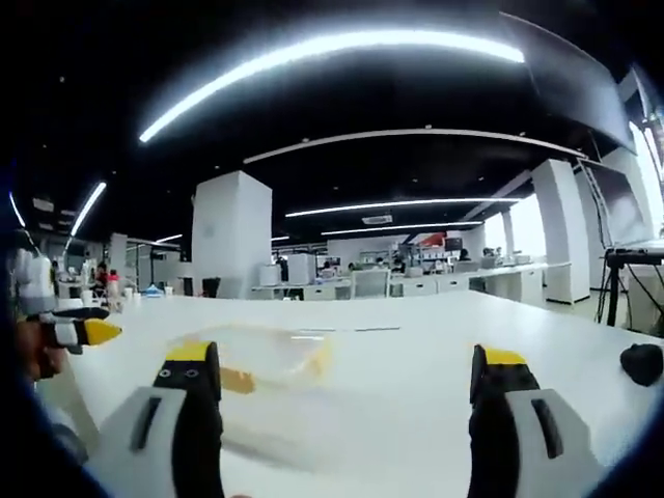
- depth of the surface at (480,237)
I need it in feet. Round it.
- 17 feet
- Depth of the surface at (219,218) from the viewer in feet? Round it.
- 10 feet
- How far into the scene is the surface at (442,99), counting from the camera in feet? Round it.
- 6 feet
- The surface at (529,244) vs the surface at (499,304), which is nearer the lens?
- The surface at (499,304)
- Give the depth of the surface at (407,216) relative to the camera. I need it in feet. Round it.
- 18 feet
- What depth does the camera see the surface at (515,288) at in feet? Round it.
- 7 feet
